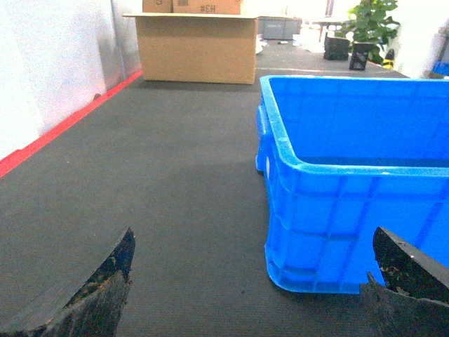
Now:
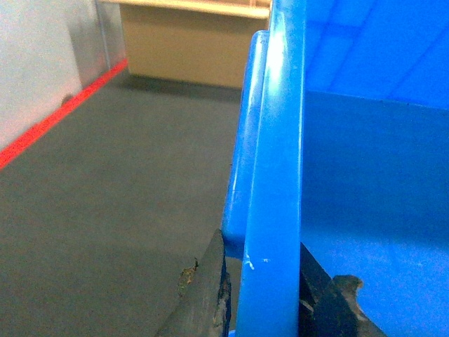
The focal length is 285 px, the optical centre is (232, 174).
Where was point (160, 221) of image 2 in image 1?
[195, 150]
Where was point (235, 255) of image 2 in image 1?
on the gripper
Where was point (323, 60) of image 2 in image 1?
out of view
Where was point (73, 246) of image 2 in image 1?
[134, 164]
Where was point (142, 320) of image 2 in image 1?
[198, 190]
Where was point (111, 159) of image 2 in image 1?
[145, 124]
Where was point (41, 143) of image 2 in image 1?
[87, 120]
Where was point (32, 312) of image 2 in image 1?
[118, 191]
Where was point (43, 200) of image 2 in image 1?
[101, 146]
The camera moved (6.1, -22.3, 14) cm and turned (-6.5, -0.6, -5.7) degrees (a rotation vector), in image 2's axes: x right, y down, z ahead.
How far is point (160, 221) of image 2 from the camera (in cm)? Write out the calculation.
Same point in image 1: (195, 150)
Lens distortion: small
Without the rotation = (195, 150) rotated by (6.5, 0.6, 5.7) degrees = (202, 114)
Parallax in y = 114 - 221 = -107 px
Pixels from centre = 114 - 174 = -60 px
Depth = (focal length × move down - pixels from centre × move ahead) / parallax = (285 × (-22.3) - (-60) × 14) / (-107) = (-6355.5 - (-840)) / (-107) = -5515.5 / (-107) = 51.5 cm
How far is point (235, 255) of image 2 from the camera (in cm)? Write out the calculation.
Same point in image 1: it moves with the camera, so can't triangulate
Depth by eye ≈ 8.6 cm
